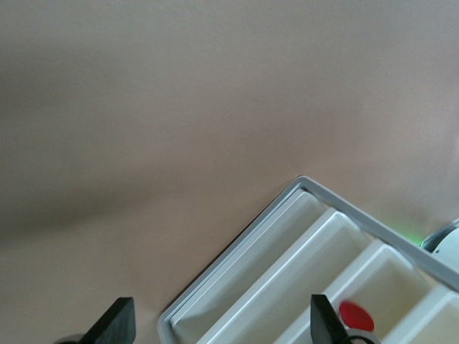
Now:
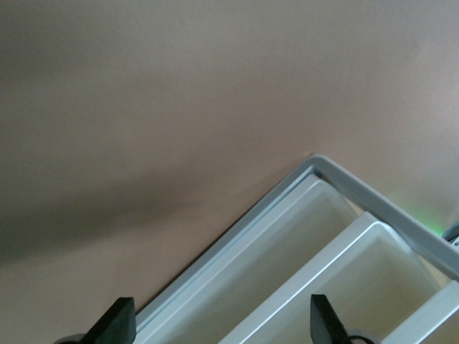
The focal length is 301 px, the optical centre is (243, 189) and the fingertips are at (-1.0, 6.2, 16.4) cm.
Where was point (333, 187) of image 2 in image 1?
[314, 196]
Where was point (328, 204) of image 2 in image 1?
[313, 209]
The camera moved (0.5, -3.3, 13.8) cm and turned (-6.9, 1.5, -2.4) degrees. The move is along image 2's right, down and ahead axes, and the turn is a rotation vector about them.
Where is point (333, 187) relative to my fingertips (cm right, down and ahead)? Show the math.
In image 1: (314, 196)
Lens distortion: small
With the camera's turn undone = (314, 196) rotated by (6.9, -1.5, 2.4) degrees = (306, 163)
Disparity in x = 306 - 333 = -27 px
Pixels from centre = 306 - 243 = 63 px
Depth = (focal length * move right - pixels from centre * move ahead) / disparity = (301 * 0.5 - 63 * 13.8) / (-27) = (150.5 - 869.4) / (-27) = -718.9 / (-27) = 26.6 cm
Right of the camera = (x - centre x) * depth / focal length = (333 - 243) * 26.6 / 301 = 8.0 cm
Down from the camera = (y - centre y) * depth / focal length = (187 - 189) * 26.6 / 301 = -0.2 cm
Offset = (right, down, depth) - fingertips = (8.0, -0.2, 26.6) - (-1.0, 6.2, 16.4) = (9.0, -6.4, 10.2) cm
Between the fingers? no
